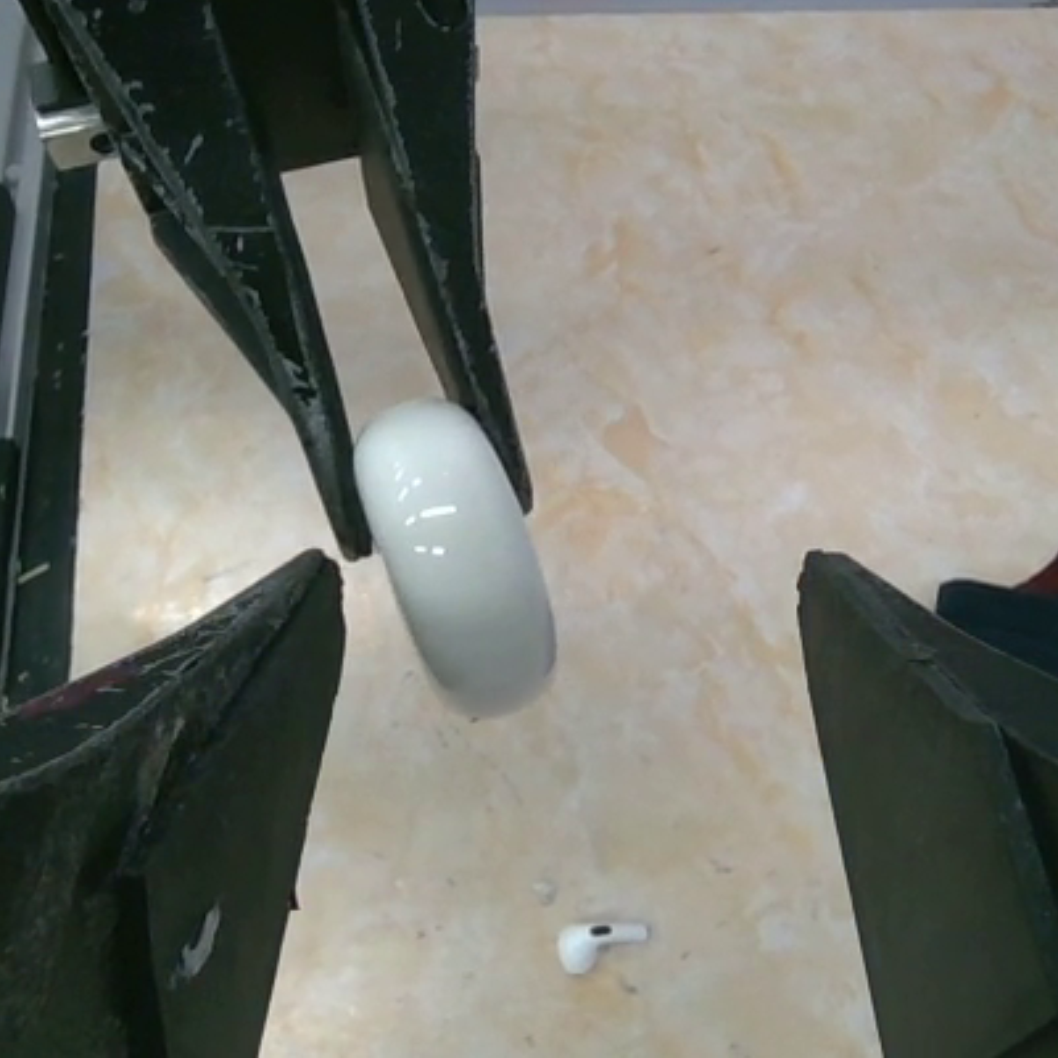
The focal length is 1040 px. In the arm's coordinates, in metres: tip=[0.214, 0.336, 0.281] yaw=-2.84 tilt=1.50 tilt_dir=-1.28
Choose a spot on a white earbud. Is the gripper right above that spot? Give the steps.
White earbud: pixel (581, 945)
Where the gripper would land: (467, 927)
Error right in the image ≈ 0.039 m
Error up in the image ≈ -0.007 m
Image right, in the arm's axes = (cos(yaw), sin(yaw)) = (cos(-2.84), sin(-2.84)) = (-0.955, -0.297)
Image up, in the arm's axes = (-sin(yaw), cos(yaw)) = (0.297, -0.955)
Move = error right × image right + error up × image up = 0.039 × (-0.955, -0.297) + (-0.007) × (0.297, -0.955) = (-0.039, -0.005) m
New position = tip + move = (0.214, 0.336) + (-0.039, -0.005) = (0.175, 0.331) m
Distance to move = √((-0.039)² + (-0.005)²) = 0.039 m
Lined up (within 0.02 m)? 0.039 ≥ 0.02, so no
